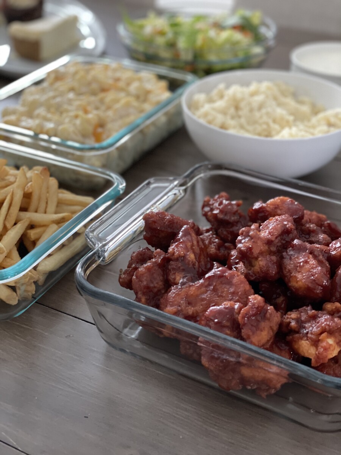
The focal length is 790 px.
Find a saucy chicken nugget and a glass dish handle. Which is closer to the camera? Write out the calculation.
Saucy chicken nugget: pixel (206, 293), depth ~ 63.1 cm
Glass dish handle: pixel (131, 216), depth ~ 72.2 cm
Depths: 63.1 < 72.2
Closer: saucy chicken nugget
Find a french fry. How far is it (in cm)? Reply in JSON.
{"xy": [16, 198], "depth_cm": 74.7}
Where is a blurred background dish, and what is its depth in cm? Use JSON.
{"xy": [199, 39], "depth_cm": 113.1}
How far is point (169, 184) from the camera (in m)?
0.77
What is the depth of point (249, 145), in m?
0.85
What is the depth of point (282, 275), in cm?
65.1
